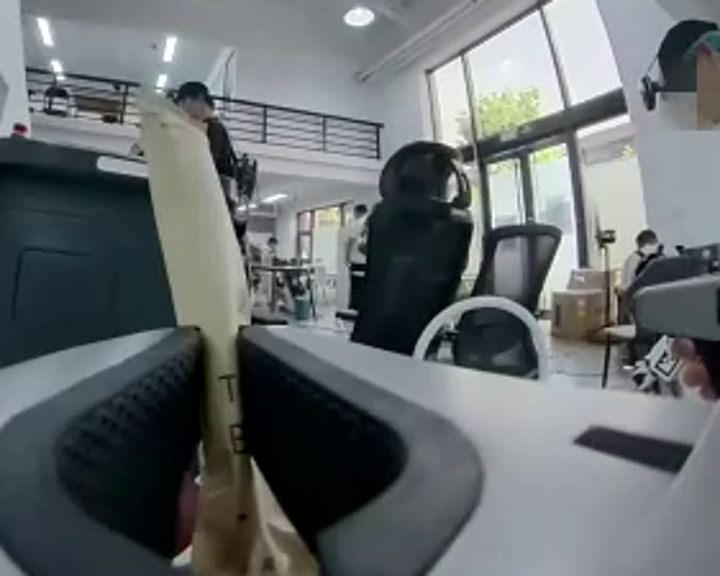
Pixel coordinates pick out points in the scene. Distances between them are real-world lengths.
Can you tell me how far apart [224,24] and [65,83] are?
106.22 inches

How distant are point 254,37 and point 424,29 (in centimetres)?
269.3

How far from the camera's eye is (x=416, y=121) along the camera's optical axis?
21.141 ft

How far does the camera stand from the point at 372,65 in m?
6.17

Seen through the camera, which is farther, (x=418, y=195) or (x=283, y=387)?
(x=418, y=195)

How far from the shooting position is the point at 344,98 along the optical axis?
6.48m

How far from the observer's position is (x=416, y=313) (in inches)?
39.66

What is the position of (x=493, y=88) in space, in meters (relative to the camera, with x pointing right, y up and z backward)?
(2.170, 2.785, -5.483)

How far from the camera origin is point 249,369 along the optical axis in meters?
0.11

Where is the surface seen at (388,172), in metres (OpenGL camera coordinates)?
(0.075, 0.264, -0.915)

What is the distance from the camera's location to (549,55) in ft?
15.47

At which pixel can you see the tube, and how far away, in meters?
(193, 234), 0.104 meters

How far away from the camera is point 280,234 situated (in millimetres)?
6640

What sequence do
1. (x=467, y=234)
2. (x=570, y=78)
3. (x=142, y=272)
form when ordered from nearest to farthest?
1. (x=142, y=272)
2. (x=467, y=234)
3. (x=570, y=78)

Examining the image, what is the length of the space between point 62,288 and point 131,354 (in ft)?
1.83

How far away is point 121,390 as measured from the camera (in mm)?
70

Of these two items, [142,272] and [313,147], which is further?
[313,147]

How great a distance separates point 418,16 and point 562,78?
2.27m
